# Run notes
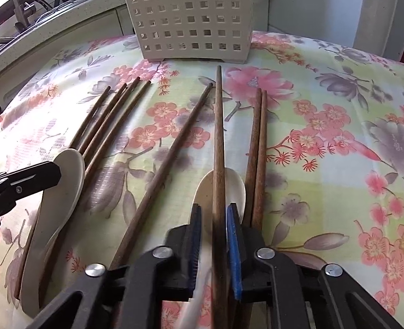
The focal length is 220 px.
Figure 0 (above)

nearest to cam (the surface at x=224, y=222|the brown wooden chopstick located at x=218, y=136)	surface at x=224, y=222
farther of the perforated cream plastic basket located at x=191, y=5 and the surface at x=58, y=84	surface at x=58, y=84
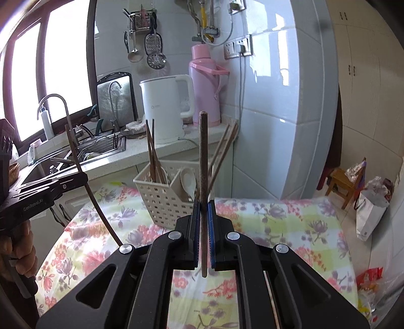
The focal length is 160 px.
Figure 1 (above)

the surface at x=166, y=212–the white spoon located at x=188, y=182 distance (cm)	8.1
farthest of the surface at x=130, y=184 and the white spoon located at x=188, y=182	surface at x=130, y=184
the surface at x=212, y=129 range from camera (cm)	68.7
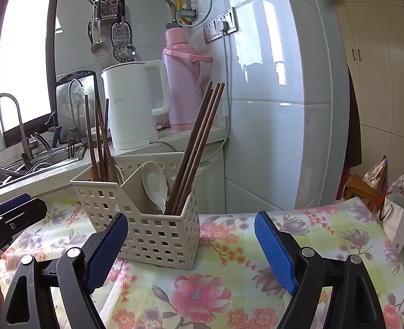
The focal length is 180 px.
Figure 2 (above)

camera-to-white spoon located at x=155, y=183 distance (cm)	25.4
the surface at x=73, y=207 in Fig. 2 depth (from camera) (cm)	39.4
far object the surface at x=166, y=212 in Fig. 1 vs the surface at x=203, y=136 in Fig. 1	surface at x=166, y=212 in Fig. 1
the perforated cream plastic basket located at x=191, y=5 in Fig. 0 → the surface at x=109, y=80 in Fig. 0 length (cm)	14.7
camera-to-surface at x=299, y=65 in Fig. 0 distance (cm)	23.5
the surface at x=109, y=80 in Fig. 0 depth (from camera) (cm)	26.4
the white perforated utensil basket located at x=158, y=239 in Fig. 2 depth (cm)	20.9
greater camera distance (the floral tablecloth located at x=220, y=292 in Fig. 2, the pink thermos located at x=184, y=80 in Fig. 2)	pink thermos
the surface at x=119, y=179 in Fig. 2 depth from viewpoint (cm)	25.8
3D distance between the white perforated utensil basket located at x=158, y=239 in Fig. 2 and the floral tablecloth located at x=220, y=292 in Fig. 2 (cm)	10.8
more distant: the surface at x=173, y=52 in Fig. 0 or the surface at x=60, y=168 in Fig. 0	surface at x=173, y=52 in Fig. 0
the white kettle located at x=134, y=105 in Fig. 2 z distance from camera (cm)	47.2
